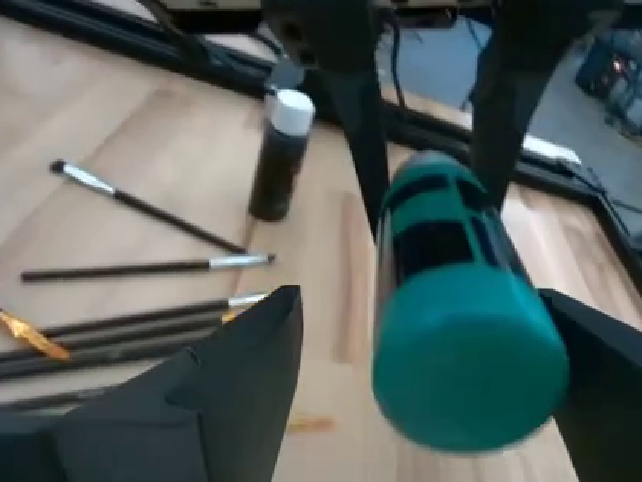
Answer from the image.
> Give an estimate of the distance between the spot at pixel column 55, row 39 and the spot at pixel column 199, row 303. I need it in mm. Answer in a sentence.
The spot at pixel column 55, row 39 and the spot at pixel column 199, row 303 are 377 mm apart.
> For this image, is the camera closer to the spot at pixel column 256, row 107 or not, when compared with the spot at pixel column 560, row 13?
Nope.
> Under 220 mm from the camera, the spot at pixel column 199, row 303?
Nope.
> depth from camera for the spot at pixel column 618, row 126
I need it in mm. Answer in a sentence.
The camera is separated from the spot at pixel column 618, row 126 by 4000 mm.
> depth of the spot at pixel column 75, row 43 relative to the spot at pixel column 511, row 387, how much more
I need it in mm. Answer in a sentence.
Relative to the spot at pixel column 511, row 387, the spot at pixel column 75, row 43 is further back by 464 mm.
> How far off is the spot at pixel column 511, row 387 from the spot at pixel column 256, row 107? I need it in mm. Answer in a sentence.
The vector from the spot at pixel column 256, row 107 to the spot at pixel column 511, row 387 has a length of 504 mm.
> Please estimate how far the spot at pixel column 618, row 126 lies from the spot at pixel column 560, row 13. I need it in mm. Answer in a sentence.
The straight-line distance between the spot at pixel column 618, row 126 and the spot at pixel column 560, row 13 is 4693 mm.
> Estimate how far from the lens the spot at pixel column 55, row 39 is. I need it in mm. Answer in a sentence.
Along the camera's viewing axis, the spot at pixel column 55, row 39 is 533 mm out.
